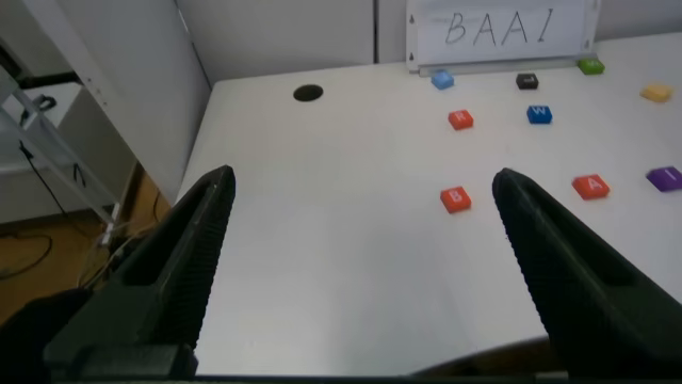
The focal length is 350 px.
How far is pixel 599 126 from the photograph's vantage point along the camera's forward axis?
544mm

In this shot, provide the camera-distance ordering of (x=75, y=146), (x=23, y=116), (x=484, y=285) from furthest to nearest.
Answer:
(x=75, y=146) → (x=23, y=116) → (x=484, y=285)

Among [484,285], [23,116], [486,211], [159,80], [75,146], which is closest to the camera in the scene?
[484,285]

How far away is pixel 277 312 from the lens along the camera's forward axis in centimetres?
39.2

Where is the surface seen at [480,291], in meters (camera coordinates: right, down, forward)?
(0.164, 0.114, 0.387)

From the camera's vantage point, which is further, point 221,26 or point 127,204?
point 127,204

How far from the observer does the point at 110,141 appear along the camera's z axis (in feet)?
4.620

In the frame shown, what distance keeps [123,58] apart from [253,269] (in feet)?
1.032

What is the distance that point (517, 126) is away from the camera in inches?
22.04

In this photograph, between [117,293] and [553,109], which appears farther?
[553,109]

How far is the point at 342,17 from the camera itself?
65.8 centimetres

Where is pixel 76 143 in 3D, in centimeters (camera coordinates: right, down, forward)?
(-92.4, -16.9, 121.8)

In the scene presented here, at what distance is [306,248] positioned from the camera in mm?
446

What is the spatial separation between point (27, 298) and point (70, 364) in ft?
5.542

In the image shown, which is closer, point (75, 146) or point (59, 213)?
point (75, 146)

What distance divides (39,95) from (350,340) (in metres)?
1.517

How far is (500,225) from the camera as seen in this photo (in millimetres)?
442

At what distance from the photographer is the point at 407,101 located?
62.9cm

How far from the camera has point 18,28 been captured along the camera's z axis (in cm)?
217.7

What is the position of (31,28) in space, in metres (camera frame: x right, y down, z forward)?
(-1.930, -1.034, 2.172)

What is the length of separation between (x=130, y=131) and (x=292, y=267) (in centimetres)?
27.5

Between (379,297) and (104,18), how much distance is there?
460mm

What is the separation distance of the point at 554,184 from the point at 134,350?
54.2cm
